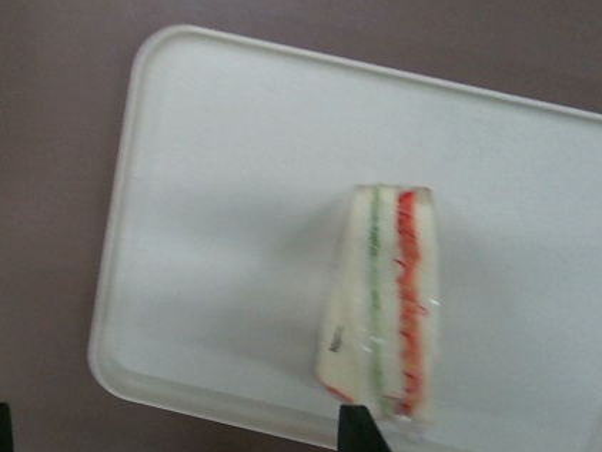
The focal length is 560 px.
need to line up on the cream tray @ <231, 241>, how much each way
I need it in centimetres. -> 2.1 centimetres right and 1.1 centimetres up.
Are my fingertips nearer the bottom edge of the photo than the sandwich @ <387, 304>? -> Yes.
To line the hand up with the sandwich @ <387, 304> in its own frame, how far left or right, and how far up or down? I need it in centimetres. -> The gripper should go 12.2 centimetres right and 2.6 centimetres down.
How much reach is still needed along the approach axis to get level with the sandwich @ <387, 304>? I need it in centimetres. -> That'd be 19.6 centimetres.
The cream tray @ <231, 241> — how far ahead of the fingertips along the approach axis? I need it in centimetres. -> 22.0 centimetres from the fingertips.
